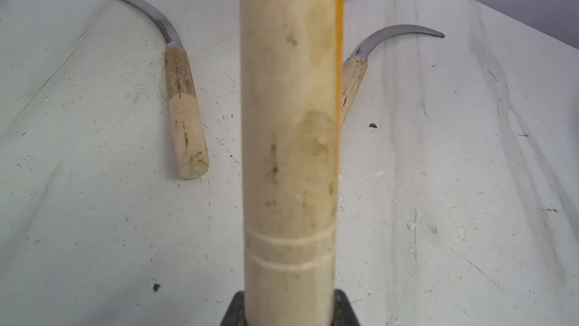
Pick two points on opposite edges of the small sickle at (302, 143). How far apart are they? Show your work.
Real span ≈ 2.0 cm
Endpoints: (242, 143), (339, 143)
Span in the image = 339 - 242 = 97 px
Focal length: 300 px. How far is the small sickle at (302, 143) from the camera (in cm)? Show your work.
Distance from the camera = focal length * real span / span in the image = 300 * 2.0 / 97 = 6.2 cm
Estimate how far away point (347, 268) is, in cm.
20.4
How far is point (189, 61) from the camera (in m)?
0.30
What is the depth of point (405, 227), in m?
0.23
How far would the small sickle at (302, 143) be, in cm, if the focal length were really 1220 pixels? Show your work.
Distance from the camera = focal length * real span / span in the image = 1220 * 2.0 / 97 = 25.2 cm
